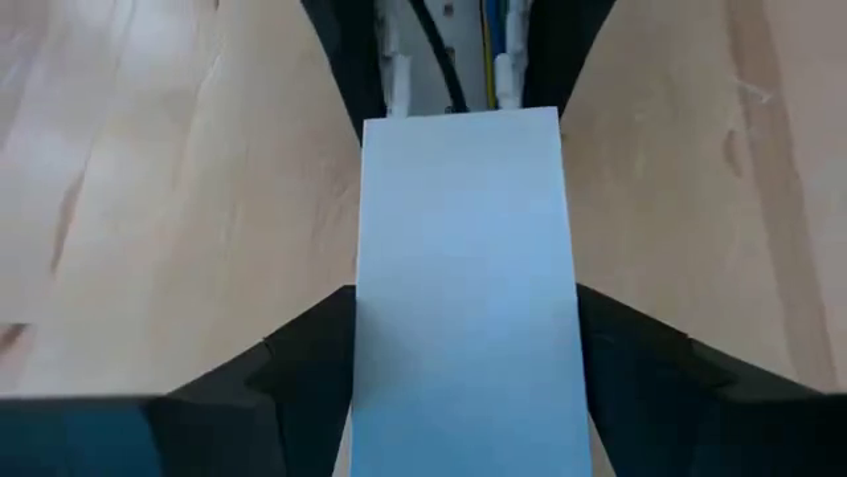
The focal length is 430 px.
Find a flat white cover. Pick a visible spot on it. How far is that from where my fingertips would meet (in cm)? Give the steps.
Where the fingertips would meet: at (461, 313), depth ~ 10.9 cm
Flat white cover: at (463, 266), depth ~ 9.2 cm
Ahead = object depth - fingertip depth = 9.2 - 10.9 = -1.7 cm
Right of the fingertips ~ -0.1 cm
Down from the fingertips ~ -1.3 cm
Total distance = sqrt(ahead**2 + right**2 + down**2) = sqrt((-1.7)**2 + (-0.1)**2 + (-1.3)**2) = 2.1 cm
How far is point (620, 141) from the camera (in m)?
0.163
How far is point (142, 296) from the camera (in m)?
0.165
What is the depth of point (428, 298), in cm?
9.2
